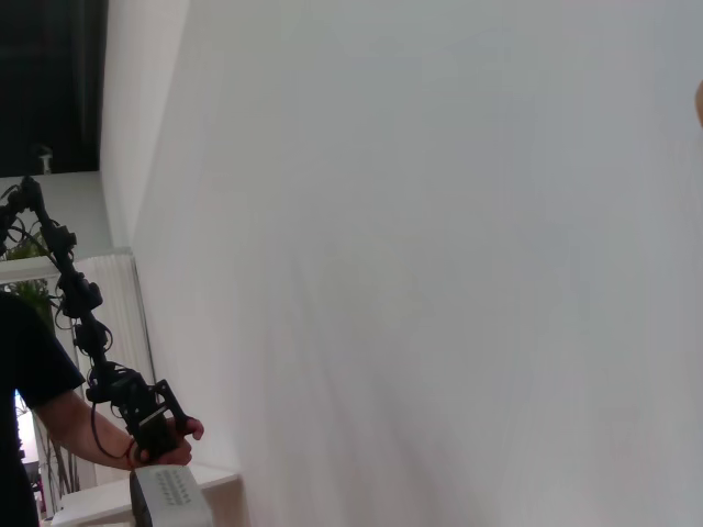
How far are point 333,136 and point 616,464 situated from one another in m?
0.545

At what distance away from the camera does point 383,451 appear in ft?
2.828

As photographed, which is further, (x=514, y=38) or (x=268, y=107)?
(x=268, y=107)

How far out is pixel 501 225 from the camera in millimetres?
605

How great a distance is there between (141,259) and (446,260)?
2.035m

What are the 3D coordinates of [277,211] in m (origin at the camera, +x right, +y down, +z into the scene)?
(-0.136, -0.090, 1.109)

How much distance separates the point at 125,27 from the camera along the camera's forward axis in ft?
7.353

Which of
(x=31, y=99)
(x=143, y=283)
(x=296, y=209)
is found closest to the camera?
(x=296, y=209)

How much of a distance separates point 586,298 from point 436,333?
21.8 cm

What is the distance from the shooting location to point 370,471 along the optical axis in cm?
90.3

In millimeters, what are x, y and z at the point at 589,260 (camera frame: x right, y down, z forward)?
(179, -4, 521)

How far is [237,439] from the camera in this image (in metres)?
1.515

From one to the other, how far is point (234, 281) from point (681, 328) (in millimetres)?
1051

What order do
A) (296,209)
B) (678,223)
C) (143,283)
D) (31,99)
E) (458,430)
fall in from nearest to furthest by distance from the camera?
(678,223)
(458,430)
(296,209)
(143,283)
(31,99)

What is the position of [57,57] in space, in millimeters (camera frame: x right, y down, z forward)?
(-1452, -1002, 3236)

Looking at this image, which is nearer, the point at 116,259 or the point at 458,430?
the point at 458,430

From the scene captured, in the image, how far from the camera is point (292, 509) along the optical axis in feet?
3.976

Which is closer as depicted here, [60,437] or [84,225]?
[60,437]

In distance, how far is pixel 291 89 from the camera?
0.997 metres

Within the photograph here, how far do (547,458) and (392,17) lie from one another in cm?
47.7

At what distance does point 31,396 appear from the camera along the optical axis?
120.8cm

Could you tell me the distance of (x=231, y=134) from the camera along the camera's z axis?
4.242ft

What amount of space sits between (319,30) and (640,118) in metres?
0.534
